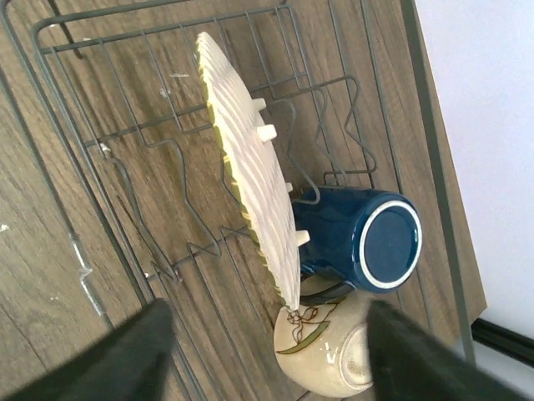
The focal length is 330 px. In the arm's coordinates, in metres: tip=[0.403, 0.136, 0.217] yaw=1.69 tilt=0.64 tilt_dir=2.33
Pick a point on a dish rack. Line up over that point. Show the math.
Dish rack: at (98, 160)
Where the gripper would land: (147, 227)
Error right in the image ≈ -0.034 m
Error up in the image ≈ 0.054 m
Image right, in the arm's axes = (cos(yaw), sin(yaw)) = (cos(1.69), sin(1.69)) = (-0.119, 0.993)
Image up, in the arm's axes = (-sin(yaw), cos(yaw)) = (-0.993, -0.119)
Move = error right × image right + error up × image up = -0.034 × (-0.119, 0.993) + 0.054 × (-0.993, -0.119) = (-0.050, -0.040) m
Target = tip + move = (0.403, 0.136) + (-0.050, -0.040) = (0.353, 0.096) m
Length of the move = √((-0.050)² + (-0.040)²) = 0.064 m
Lined up already (within 0.02 m)? 0.064 ≥ 0.02, so no
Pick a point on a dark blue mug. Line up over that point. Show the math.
Dark blue mug: at (364, 231)
Where the gripper would land: (147, 227)
Error right in the image ≈ 0.134 m
Error up in the image ≈ 0.001 m
Image right, in the arm's axes = (cos(yaw), sin(yaw)) = (cos(1.69), sin(1.69)) = (-0.119, 0.993)
Image up, in the arm's axes = (-sin(yaw), cos(yaw)) = (-0.993, -0.119)
Move = error right × image right + error up × image up = 0.134 × (-0.119, 0.993) + 0.001 × (-0.993, -0.119) = (-0.017, 0.133) m
Target = tip + move = (0.403, 0.136) + (-0.017, 0.133) = (0.386, 0.269) m
Length of the move = √((-0.017)² + 0.133²) = 0.134 m
Lined up already (within 0.02 m)? 0.134 ≥ 0.02, so no
